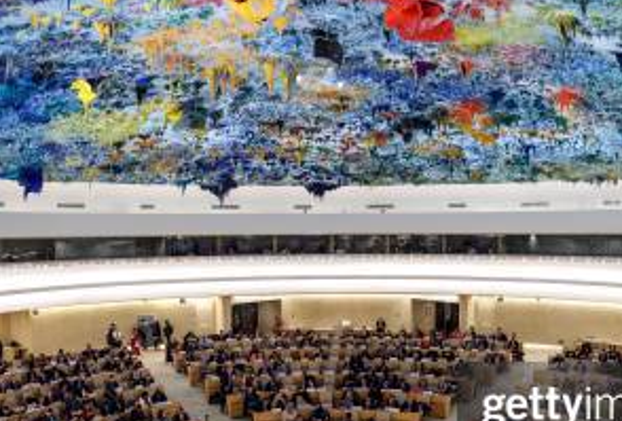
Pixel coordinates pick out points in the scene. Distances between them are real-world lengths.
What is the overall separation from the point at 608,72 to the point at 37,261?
1742 cm

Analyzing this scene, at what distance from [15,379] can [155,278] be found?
8.91 meters

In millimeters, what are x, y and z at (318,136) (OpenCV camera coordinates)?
(231, -2082, 20642)

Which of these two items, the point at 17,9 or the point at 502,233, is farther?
the point at 502,233

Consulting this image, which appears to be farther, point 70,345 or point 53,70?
point 70,345

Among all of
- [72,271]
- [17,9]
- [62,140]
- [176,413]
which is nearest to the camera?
[17,9]

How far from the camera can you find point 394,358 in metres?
19.5

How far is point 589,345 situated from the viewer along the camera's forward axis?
2107 cm

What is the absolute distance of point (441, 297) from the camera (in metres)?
26.7

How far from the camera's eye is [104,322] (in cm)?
2523

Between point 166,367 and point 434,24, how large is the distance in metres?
14.6

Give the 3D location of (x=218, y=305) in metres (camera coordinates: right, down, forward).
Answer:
(-3.52, 3.69, 27.10)

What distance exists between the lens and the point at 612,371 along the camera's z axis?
56.0ft

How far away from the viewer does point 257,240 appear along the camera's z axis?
2758 cm

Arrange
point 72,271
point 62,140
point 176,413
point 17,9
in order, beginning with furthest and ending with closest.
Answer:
point 72,271 → point 62,140 → point 176,413 → point 17,9

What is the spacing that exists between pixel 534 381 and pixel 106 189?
14944 millimetres

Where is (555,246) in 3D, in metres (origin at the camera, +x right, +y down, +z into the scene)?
(8.75, 1.31, 24.94)

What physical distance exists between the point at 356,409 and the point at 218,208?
40.9ft

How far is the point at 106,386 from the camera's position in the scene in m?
15.5

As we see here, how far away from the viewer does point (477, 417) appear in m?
14.7

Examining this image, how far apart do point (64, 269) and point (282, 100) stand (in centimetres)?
1020

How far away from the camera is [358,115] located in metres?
18.8

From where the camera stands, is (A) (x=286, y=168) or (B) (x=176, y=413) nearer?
(B) (x=176, y=413)
